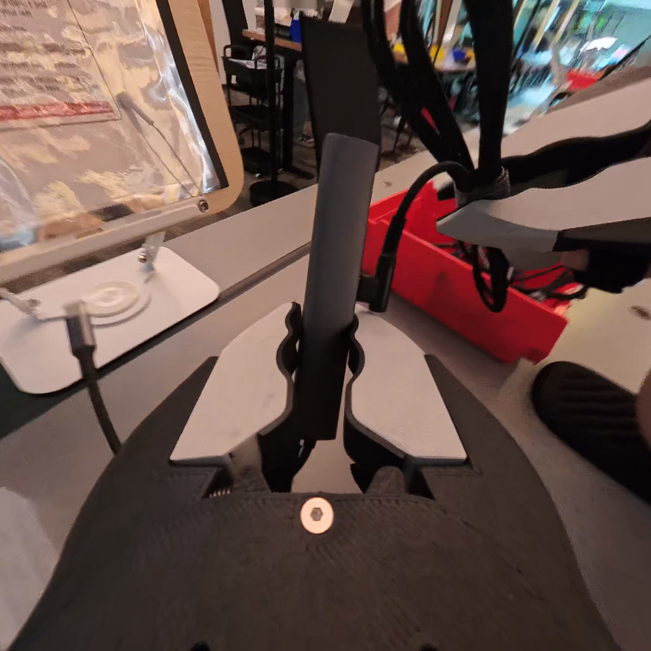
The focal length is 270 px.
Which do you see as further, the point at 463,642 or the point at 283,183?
the point at 283,183

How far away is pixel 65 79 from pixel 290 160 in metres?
2.545

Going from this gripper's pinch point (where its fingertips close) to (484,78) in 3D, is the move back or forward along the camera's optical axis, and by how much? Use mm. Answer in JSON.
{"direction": "back", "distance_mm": 49}

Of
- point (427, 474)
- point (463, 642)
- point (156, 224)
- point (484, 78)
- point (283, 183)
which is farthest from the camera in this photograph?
point (283, 183)

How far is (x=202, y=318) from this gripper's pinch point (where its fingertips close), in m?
0.264

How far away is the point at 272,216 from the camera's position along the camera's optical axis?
54.6 centimetres

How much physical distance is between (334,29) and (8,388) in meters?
1.030

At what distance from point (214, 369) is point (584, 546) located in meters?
0.356

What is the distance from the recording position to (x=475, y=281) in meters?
0.197

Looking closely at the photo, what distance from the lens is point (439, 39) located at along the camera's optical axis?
269.2 centimetres

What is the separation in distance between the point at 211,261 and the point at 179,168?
7.24 inches

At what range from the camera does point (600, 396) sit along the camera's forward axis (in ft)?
1.081

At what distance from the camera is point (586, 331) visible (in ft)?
1.431

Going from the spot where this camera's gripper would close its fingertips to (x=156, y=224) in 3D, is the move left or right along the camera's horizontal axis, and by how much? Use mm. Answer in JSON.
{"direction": "left", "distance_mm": 150}

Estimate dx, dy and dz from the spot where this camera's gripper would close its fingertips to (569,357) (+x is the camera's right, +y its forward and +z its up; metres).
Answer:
(0.353, 0.250, -0.055)

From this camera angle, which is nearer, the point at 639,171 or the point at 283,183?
the point at 639,171

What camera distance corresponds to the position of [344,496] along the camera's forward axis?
2.07 inches

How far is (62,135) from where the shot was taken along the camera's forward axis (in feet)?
0.648

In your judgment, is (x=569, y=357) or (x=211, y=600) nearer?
(x=211, y=600)

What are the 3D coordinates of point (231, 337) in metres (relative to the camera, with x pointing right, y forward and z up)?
(-0.117, 0.342, -0.015)

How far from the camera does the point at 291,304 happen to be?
0.125m

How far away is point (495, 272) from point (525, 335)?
20.6 cm

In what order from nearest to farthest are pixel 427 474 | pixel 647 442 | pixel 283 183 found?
pixel 427 474
pixel 647 442
pixel 283 183

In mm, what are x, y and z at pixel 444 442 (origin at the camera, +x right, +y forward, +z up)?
(29, 66, -28)

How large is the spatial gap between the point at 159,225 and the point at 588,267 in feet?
1.004

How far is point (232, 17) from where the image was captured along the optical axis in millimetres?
2237

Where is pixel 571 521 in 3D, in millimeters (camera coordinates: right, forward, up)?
(229, 254, -182)
